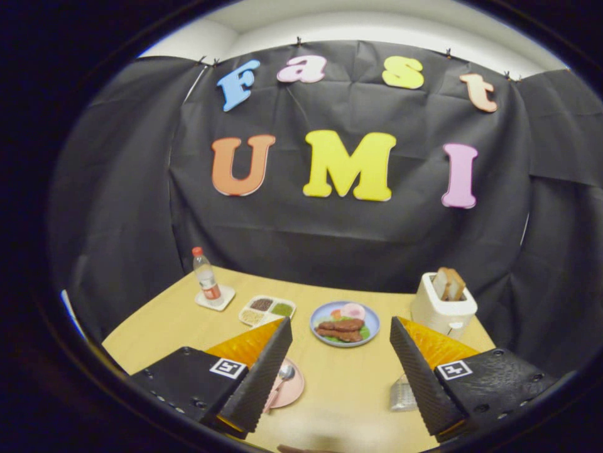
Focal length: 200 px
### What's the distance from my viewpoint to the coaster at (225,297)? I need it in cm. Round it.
66

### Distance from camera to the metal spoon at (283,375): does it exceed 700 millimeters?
no

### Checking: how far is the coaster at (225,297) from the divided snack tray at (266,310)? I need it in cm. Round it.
18

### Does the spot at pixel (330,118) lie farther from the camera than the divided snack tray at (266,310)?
yes

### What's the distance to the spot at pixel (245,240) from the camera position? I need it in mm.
905

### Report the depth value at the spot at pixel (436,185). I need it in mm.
628

